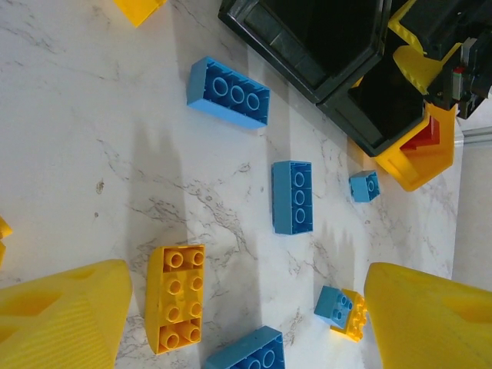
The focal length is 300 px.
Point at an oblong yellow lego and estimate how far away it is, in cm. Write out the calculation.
Pixel: (175, 296)
Endpoints: (172, 350), (176, 245)
Span in the image = √((176 - 172)² + (350 - 245)²) = 105 px
Physical span ≈ 6.2 cm
Distance from the camera = focal length · physical span / span in the image = 300 · 6.2 / 105 = 17.7 cm
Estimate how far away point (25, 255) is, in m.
0.151
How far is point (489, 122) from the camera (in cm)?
74.3
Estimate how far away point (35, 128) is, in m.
0.156
